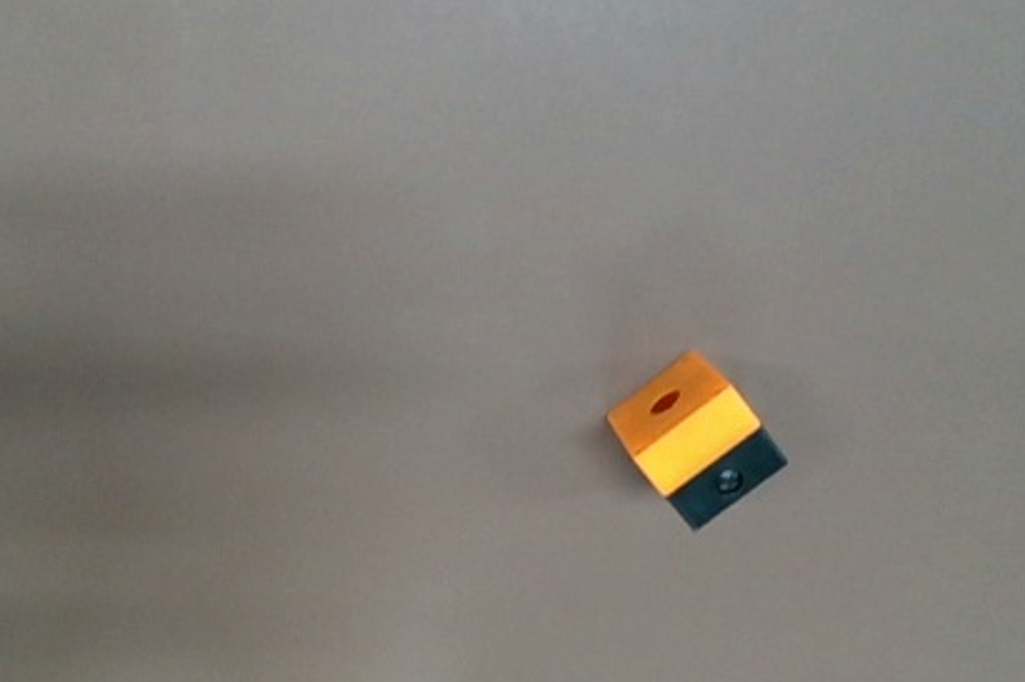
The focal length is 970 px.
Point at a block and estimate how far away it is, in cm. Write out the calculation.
Position in the image: (688, 428)
Edges: (652, 381), (739, 497)
Size in pixels = sqrt((739 - 652)^2 + (497 - 381)^2) = 145 px
Real size ≈ 9.1 cm
Depth = focal length * real size / size in pixels = 970 * 9.1 / 145 = 60.9 cm
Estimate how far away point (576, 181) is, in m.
0.593
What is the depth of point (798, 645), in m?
0.708
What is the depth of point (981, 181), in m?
0.605
